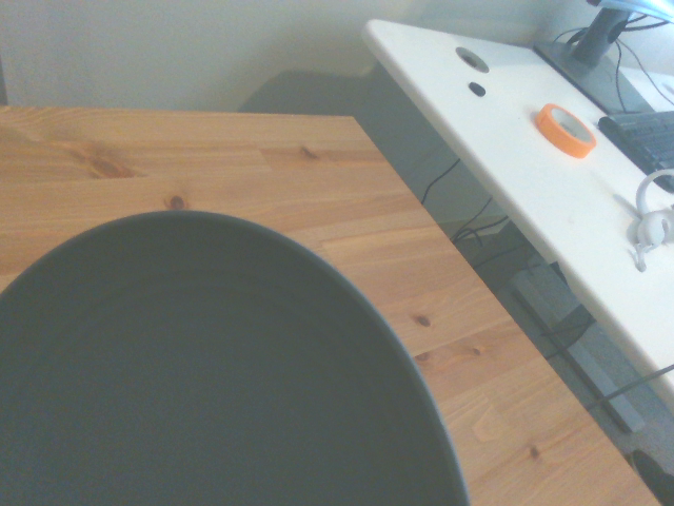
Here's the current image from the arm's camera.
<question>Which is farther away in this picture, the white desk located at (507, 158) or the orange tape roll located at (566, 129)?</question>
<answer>orange tape roll</answer>
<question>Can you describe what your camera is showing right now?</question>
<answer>I see a large round dark item on a wooden table, next to a desk with a roll of tape, a keyboard and some cables around it.</answer>
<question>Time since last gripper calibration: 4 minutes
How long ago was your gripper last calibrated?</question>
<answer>4 minutes ago</answer>
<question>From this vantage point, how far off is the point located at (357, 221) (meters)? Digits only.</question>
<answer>0.66</answer>
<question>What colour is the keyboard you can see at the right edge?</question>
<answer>The keyboard is black.</answer>
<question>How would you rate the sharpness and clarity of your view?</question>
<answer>Slightly soft and hazy</answer>
